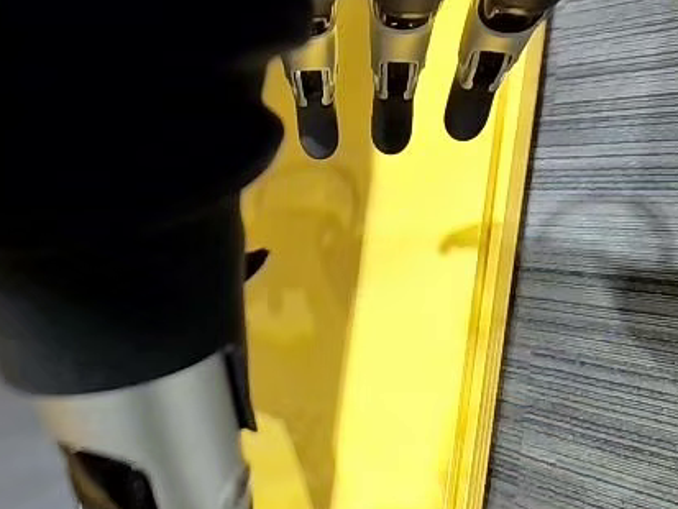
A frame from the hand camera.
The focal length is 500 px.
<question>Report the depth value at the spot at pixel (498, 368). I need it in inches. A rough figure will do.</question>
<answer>roughly 19 inches</answer>
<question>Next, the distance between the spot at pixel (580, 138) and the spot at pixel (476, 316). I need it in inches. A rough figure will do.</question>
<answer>roughly 11 inches</answer>
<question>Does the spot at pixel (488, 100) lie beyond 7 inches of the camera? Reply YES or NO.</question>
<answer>NO</answer>
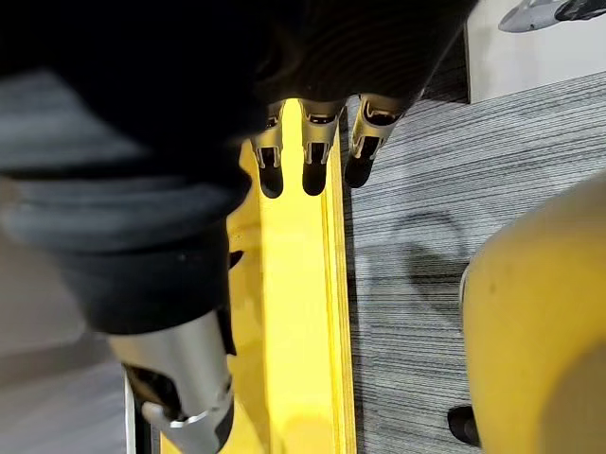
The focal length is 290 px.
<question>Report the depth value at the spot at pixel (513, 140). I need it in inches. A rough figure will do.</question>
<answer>roughly 19 inches</answer>
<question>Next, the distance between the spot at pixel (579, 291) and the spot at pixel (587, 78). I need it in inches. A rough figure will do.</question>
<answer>roughly 21 inches</answer>
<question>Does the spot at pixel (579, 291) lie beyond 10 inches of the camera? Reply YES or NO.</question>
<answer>NO</answer>
